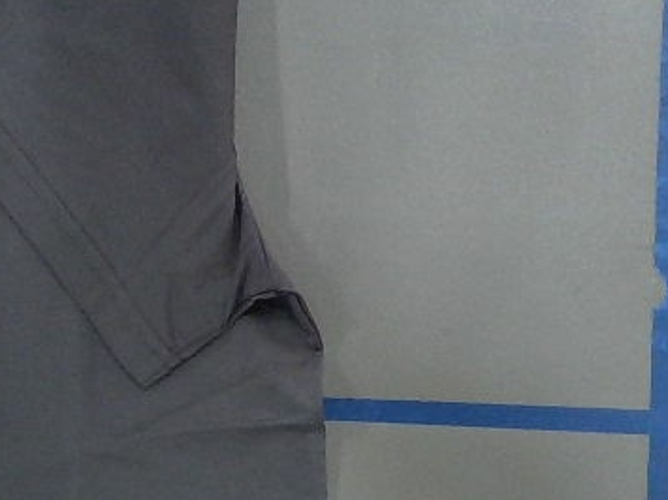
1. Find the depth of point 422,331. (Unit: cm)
It's 35.8 cm away.
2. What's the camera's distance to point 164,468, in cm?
Its depth is about 36.9 cm.
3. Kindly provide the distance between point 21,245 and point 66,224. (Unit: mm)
About 23 mm apart.
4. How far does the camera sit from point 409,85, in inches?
14.0 in or so.
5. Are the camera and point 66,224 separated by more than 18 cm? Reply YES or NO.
YES
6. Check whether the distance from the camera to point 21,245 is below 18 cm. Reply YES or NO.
NO
